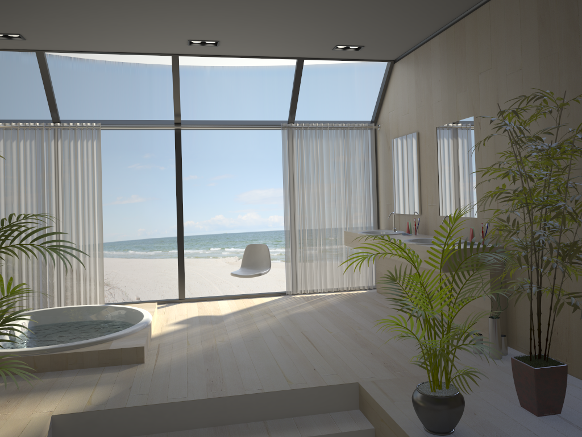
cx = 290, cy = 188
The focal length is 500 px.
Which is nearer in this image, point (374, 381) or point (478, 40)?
point (374, 381)

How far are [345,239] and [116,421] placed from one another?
3660 millimetres

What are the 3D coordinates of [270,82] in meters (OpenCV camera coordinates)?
(-0.68, -3.47, 16.47)

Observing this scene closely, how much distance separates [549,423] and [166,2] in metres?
3.78

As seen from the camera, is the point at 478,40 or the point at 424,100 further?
the point at 424,100

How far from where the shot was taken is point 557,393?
2669mm

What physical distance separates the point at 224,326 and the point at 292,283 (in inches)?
60.8

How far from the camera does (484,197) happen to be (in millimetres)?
2880

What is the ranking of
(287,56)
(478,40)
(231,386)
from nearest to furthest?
(231,386) < (478,40) < (287,56)

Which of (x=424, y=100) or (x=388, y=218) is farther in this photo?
(x=388, y=218)

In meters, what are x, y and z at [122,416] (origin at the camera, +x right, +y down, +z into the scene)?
(-0.98, 1.33, 2.93)

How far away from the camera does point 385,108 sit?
20.2ft

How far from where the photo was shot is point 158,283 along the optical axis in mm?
15738

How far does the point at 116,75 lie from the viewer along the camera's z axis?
609 inches

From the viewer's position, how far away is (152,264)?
15696 millimetres

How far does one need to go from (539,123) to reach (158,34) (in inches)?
132

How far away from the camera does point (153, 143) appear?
51.8 ft

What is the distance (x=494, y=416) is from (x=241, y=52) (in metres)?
4.08

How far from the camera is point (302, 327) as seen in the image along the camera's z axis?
464 centimetres

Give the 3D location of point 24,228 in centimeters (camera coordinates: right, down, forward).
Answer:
(-293, 44, 553)

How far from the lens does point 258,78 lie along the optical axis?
647 inches

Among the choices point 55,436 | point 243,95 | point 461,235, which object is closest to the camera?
point 55,436

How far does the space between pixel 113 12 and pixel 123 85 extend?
12.1m
